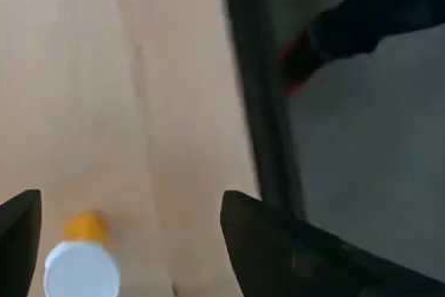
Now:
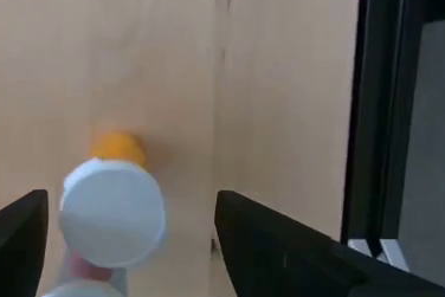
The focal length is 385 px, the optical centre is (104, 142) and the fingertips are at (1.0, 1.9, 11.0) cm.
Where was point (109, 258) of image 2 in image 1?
out of view
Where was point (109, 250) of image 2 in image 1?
out of view
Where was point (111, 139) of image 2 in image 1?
[79, 218]
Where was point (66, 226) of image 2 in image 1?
out of view
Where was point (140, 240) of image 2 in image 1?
out of view
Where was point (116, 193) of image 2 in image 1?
[82, 267]
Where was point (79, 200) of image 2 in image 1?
[56, 276]
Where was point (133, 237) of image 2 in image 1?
out of view
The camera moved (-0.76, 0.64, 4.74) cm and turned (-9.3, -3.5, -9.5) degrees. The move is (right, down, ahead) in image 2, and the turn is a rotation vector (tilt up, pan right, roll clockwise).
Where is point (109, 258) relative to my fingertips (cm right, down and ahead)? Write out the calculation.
In image 1: out of view, so can't triangulate
Depth by eye ~ 9.5 cm
Right of the camera = (x - centre x) * depth / focal length = (109 - 104) * 9.5 / 385 = 0.1 cm
Down from the camera = (y - centre y) * depth / focal length = (258 - 142) * 9.5 / 385 = 2.9 cm
Offset = (right, down, depth) - fingertips = (0.1, 2.9, 9.5) - (1.0, 1.9, 11.0) = (-0.9, 1.0, -1.5) cm
Would closing now pinch that exact spot? yes
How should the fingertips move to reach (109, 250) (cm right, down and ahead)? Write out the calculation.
In image 1: out of view, so can't triangulate
Depth by eye ~ 9.4 cm
Right of the camera = (x - centre x) * depth / focal length = (109 - 104) * 9.4 / 385 = 0.1 cm
Down from the camera = (y - centre y) * depth / focal length = (250 - 142) * 9.4 / 385 = 2.6 cm
Offset = (right, down, depth) - fingertips = (0.1, 2.6, 9.4) - (1.0, 1.9, 11.0) = (-0.9, 0.7, -1.6) cm
Would closing now pinch that exact spot? yes
